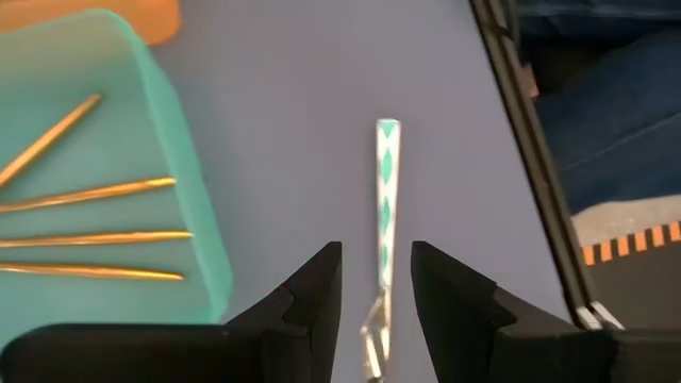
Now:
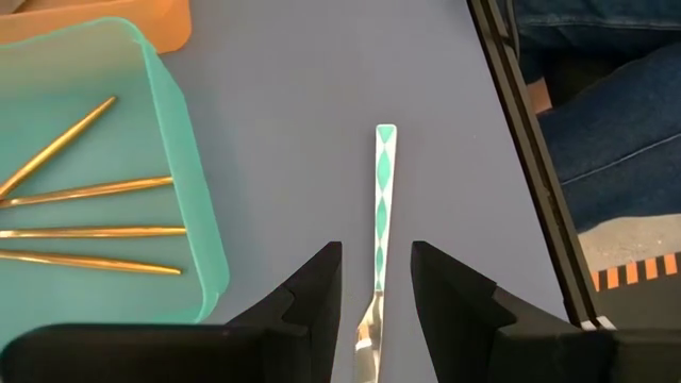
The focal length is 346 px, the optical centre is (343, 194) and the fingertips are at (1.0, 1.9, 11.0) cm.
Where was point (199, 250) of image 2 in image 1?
[203, 254]
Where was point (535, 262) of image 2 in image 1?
[533, 257]
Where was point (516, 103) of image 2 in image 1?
[515, 96]
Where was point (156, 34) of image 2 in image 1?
[144, 25]
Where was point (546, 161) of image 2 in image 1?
[544, 153]
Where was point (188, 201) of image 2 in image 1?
[188, 203]
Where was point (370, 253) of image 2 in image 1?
[373, 252]
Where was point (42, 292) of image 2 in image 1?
[38, 303]
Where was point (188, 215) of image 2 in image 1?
[190, 218]
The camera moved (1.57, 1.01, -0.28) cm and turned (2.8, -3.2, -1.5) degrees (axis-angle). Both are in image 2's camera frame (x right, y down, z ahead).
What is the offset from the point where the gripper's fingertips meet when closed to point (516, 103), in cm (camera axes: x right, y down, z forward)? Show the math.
Same point in image 1: (515, 96)
Lens distortion: small
With the camera's turn undone = (515, 96) rotated by (-2.8, 3.2, 1.5) degrees = (540, 116)
Disparity in x = 540 − 516 = 24 px
Pixels from centre = 540 − 343 = 197 px
Depth = (focal length × move right − pixels from centre × move ahead) ÷ disparity = (346 × 1.57 − 197 × (-0.28)) ÷ 24 = (543.22 − (-55.16)) ÷ 24 = 598.38 ÷ 24 = 24.9 cm
Right of the camera ≈ 12.6 cm
Down from the camera ≈ -6.6 cm
Offset = (right, down, depth) − fingertips = (12.6, -6.6, 24.9) − (1.0, 1.9, 11.0) = (11.6, -8.5, 13.9) cm
Between the fingers? no
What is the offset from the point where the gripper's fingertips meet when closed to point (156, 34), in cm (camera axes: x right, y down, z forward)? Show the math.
Same point in image 1: (144, 25)
Lens distortion: small
With the camera's turn undone = (144, 25) rotated by (-2.8, 3.2, 1.5) degrees = (177, 45)
Disparity in x = 177 − 156 = 21 px
Pixels from centre = 177 − 343 = -166 px
Depth = (focal length × move right − pixels from centre × move ahead) ÷ disparity = (346 × 1.57 − (-166) × (-0.28)) ÷ 21 = (543.22 − 46.48) ÷ 21 = 496.74 ÷ 21 = 23.7 cm
Right of the camera ≈ -13.0 cm
Down from the camera ≈ -11.1 cm
Offset = (right, down, depth) − fingertips = (-13.0, -11.1, 23.7) − (1.0, 1.9, 11.0) = (-14.0, -13.0, 12.7) cm
Between the fingers? no
